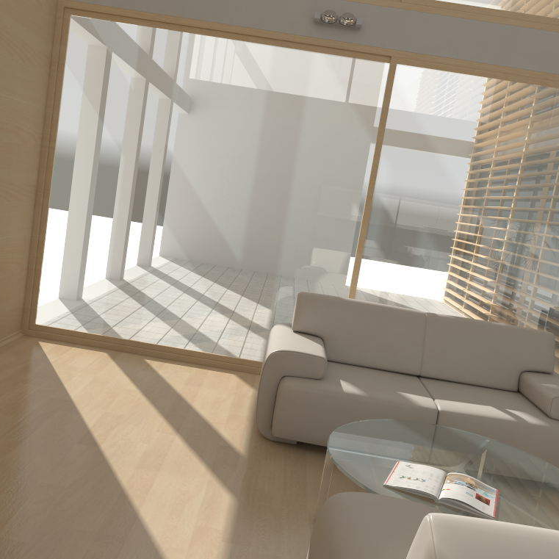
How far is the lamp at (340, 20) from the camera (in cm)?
489.4
